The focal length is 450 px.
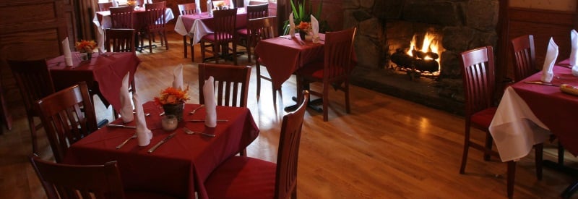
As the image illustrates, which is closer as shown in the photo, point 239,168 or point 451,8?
point 239,168

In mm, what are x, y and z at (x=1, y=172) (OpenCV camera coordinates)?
(-2079, 528, 3230)

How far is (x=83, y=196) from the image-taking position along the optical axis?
4.99ft

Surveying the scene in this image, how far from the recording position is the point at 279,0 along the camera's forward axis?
6652 millimetres

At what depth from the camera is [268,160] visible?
3.35 metres

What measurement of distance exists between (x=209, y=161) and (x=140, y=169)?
0.30m

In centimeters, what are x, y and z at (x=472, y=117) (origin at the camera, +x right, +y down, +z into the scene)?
(119, 12, 290)

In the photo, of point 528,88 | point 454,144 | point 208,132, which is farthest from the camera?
point 454,144

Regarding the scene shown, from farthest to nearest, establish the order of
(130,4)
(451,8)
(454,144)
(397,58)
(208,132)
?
(130,4), (397,58), (451,8), (454,144), (208,132)

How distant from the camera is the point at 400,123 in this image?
402 centimetres

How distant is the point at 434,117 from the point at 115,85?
9.27ft

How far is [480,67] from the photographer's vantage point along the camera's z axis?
9.60 feet

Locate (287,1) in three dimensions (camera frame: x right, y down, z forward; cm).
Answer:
(-3, -145, 659)

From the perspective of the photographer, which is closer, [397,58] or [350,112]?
[350,112]

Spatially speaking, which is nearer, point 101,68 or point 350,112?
point 101,68

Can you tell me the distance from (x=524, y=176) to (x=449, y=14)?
1.86 m

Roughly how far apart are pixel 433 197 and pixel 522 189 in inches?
23.6

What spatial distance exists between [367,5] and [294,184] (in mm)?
3474

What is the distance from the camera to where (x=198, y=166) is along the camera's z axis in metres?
1.91

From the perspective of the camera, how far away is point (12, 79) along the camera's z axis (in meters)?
4.55

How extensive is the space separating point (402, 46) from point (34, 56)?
13.2ft

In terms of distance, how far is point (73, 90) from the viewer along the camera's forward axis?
238cm

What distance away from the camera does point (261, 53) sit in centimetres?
443
